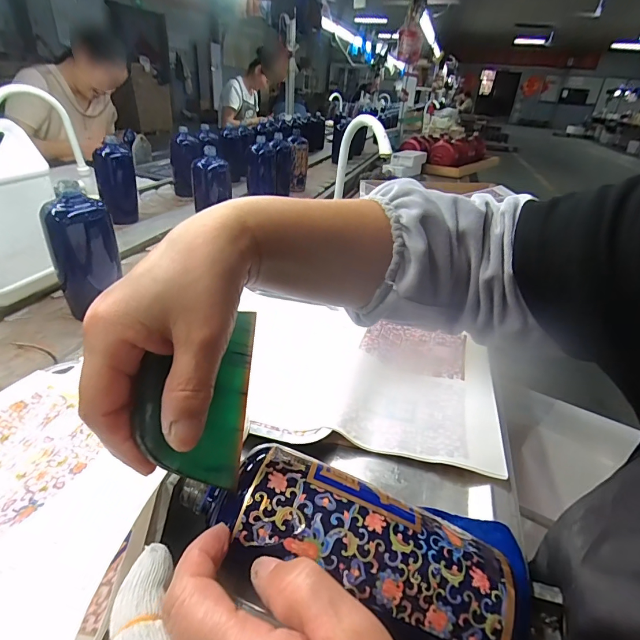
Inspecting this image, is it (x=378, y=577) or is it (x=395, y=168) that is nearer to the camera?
(x=378, y=577)

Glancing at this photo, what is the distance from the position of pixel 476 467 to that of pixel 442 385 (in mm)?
135

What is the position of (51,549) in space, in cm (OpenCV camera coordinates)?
(-18.7, 16.0, 27.3)

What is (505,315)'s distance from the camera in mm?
281

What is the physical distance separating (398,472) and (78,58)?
1.895 metres

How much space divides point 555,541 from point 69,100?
2.054 meters

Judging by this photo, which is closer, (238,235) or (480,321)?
(238,235)

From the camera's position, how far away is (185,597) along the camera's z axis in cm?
15.1

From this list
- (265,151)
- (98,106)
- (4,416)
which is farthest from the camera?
(98,106)

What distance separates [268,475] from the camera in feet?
0.711

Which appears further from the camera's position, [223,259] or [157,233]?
[157,233]

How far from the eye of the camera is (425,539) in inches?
8.28

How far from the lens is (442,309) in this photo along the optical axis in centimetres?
27.8

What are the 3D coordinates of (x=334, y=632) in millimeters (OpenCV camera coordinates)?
(5, 115, 145)

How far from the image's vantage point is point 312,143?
2.282 m

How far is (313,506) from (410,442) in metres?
0.235

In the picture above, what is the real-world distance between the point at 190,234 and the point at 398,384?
37.6cm

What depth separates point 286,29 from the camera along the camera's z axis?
229.0cm

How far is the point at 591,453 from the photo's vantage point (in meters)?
1.082

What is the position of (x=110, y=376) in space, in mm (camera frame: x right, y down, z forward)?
(-94, 25, 176)

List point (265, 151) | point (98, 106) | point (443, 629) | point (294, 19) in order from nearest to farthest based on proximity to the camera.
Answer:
point (443, 629) < point (265, 151) < point (98, 106) < point (294, 19)

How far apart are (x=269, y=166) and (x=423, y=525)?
1129mm

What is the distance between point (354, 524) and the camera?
206 mm
